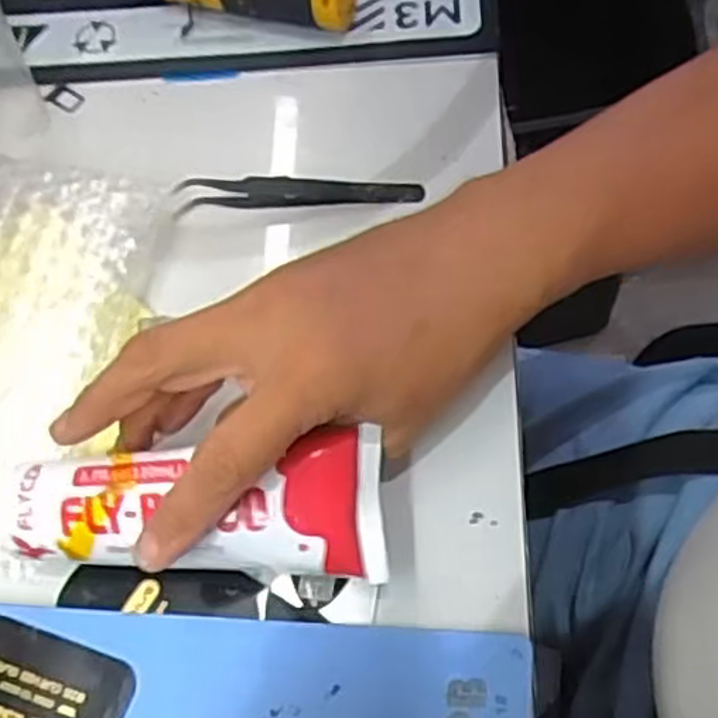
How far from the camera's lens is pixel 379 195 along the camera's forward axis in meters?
0.42

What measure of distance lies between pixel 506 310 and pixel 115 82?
27.5cm

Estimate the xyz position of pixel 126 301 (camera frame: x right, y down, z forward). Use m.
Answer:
(-0.102, -0.025, 0.400)

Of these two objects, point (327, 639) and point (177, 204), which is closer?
point (327, 639)

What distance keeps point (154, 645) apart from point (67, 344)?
13.3 cm

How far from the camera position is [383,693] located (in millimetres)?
308

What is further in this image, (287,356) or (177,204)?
(177,204)

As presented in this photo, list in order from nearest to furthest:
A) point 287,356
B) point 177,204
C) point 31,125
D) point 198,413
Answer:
point 287,356
point 198,413
point 177,204
point 31,125

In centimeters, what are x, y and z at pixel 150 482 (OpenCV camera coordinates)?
(-7.4, 4.4, 31.9)

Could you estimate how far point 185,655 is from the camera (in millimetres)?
322

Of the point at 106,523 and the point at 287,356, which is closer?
the point at 287,356

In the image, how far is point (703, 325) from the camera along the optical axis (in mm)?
700

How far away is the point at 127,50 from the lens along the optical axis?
0.49 meters

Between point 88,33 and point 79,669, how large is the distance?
0.34m

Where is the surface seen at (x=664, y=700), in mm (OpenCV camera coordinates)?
(131, 146, 364)

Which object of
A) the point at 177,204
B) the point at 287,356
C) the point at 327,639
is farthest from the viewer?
the point at 177,204

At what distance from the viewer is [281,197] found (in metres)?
0.42

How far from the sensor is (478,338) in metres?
0.32

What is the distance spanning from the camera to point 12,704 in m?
0.33

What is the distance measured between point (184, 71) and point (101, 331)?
0.549 feet

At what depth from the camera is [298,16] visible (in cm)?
46.8

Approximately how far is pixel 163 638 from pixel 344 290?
14.5cm

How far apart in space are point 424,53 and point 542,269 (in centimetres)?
18.8
